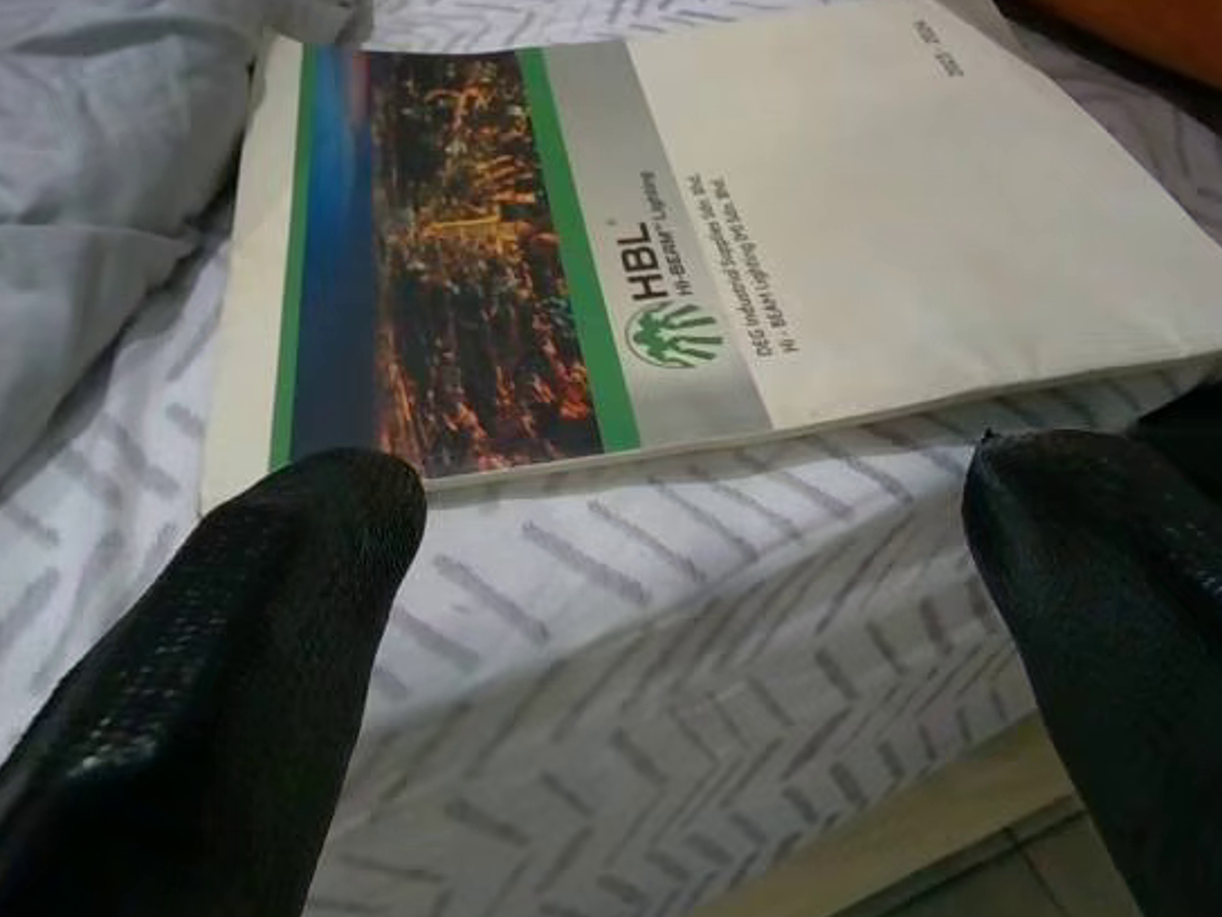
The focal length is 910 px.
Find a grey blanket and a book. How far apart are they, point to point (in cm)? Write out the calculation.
Grey blanket: pixel (90, 3), depth: about 26.1 cm
Book: pixel (780, 223), depth: about 27.7 cm
Difference in the image plane: about 21.2 cm
Depth difference = 27.7 - 26.1 = 1.6 cm
Distance = sqrt(difference in the image plane^2 + depth difference^2) = sqrt(21.2^2 + 1.6^2) = 21.3 cm
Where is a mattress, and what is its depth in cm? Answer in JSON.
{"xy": [659, 670], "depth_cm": 22.3}
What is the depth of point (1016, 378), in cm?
23.4
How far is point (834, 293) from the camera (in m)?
0.256
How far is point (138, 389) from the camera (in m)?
0.237
